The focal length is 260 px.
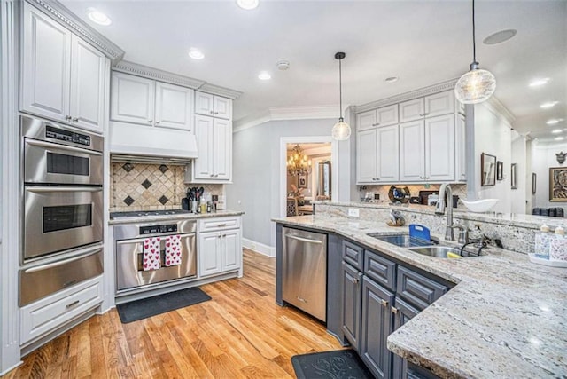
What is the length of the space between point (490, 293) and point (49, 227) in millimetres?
2881

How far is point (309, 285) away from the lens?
251cm

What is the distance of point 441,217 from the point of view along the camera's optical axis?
2.09m

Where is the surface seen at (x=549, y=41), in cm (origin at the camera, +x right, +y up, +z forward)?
(265, 147, 259)

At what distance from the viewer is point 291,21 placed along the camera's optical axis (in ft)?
7.47

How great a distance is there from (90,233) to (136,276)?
0.71m

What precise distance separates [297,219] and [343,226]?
0.61 m

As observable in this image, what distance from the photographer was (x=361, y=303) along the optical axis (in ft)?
6.09

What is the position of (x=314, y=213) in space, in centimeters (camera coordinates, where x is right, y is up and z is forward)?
(42, -32, 344)

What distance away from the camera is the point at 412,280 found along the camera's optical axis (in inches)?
54.2

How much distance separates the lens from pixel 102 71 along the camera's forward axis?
2.62 meters

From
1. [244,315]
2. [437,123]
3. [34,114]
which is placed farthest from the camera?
[437,123]

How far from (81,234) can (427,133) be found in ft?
14.8

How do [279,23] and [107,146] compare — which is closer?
[279,23]

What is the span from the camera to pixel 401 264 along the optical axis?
147 cm

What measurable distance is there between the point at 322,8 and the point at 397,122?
2728 millimetres

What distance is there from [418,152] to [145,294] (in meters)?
4.26

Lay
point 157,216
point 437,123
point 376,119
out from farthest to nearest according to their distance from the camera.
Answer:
point 376,119, point 437,123, point 157,216

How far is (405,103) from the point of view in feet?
13.8

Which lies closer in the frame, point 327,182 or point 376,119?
point 376,119

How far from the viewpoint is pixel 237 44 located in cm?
265

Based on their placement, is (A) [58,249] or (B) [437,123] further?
(B) [437,123]

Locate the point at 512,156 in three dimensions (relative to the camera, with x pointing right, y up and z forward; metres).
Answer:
(5.44, 0.78, 6.17)
